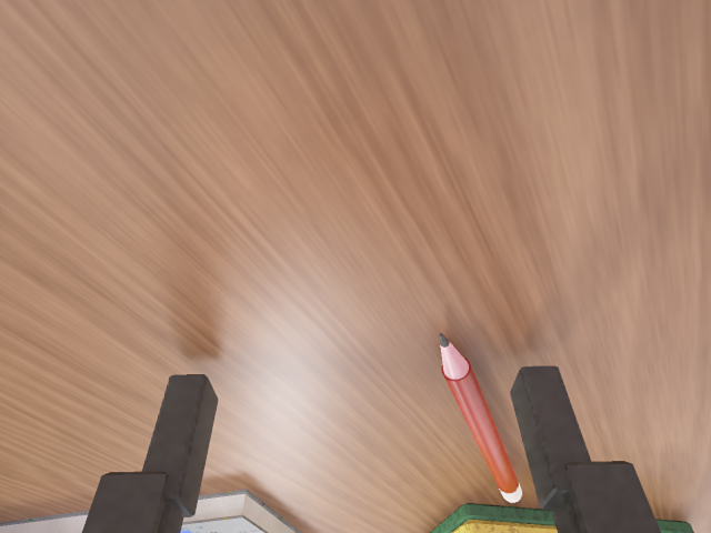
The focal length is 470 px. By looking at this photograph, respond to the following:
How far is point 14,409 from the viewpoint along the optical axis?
13.7cm

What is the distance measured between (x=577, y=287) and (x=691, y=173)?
3.1cm

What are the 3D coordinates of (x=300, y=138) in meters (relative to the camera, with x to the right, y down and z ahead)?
(-0.009, -0.021, 0.077)

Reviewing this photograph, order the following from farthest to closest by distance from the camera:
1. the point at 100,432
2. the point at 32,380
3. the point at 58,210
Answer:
the point at 100,432
the point at 32,380
the point at 58,210

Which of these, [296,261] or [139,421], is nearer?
[296,261]

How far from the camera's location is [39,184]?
3.25 inches

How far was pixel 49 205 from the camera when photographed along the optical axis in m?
0.086

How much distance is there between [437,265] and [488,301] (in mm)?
17

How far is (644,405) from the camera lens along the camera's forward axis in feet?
0.459

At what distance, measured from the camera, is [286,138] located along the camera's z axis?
0.251 ft

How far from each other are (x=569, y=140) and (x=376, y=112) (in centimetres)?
3.2

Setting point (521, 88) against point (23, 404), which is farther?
point (23, 404)

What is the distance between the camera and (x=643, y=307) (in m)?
0.108

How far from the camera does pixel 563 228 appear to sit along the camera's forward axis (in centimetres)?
9.1

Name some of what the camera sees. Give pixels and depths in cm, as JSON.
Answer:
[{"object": "pen", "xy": [479, 419], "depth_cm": 12.9}]

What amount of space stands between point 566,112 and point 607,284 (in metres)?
0.045

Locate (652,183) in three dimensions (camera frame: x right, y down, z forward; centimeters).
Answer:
(5.3, -1.5, 8.4)

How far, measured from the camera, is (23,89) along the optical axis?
7.0cm
